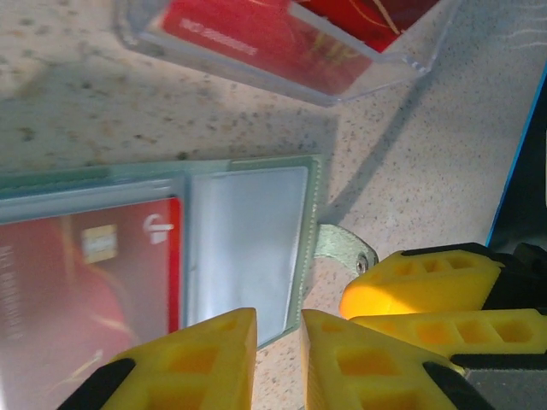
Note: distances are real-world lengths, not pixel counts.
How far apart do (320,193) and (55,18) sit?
0.135 metres

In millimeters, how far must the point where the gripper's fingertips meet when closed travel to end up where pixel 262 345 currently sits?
97

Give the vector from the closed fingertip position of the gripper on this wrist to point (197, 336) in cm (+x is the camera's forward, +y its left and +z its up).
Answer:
(-1.9, 1.8, 0.5)

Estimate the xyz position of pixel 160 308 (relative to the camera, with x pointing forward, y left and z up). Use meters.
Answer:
(0.118, 0.040, -0.037)

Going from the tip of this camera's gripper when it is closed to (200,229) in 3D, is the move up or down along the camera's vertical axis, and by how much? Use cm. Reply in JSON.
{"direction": "up", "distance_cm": 2.5}

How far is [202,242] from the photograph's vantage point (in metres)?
0.127

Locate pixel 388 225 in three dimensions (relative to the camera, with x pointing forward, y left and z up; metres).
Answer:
(0.257, -0.089, -0.017)

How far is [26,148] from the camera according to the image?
0.087 meters

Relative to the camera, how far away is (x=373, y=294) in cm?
13.8

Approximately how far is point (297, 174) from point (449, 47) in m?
0.178

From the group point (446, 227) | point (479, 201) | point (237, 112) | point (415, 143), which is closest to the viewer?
point (237, 112)

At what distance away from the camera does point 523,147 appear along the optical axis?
0.515 metres

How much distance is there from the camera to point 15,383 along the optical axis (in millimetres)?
92

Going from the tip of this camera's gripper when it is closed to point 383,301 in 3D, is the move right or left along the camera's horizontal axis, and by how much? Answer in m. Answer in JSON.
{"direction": "right", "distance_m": 0.045}

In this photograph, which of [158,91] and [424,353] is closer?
[424,353]

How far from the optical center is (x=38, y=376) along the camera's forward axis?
0.312ft

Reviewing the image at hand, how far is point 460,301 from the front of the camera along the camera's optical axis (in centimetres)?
13.5

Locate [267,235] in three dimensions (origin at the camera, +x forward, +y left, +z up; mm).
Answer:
(152, 3, -14)

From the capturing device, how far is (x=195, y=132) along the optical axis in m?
0.120

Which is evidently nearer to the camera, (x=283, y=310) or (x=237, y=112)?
(x=237, y=112)

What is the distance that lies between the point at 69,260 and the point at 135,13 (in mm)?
72

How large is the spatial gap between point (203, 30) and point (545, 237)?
62.8cm

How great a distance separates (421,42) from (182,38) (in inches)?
6.82

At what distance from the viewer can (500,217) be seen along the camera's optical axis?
558 mm

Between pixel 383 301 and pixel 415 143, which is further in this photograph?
pixel 415 143

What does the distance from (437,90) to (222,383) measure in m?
0.259

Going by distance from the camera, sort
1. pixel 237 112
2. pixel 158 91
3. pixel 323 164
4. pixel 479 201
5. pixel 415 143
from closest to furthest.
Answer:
pixel 158 91, pixel 237 112, pixel 323 164, pixel 415 143, pixel 479 201
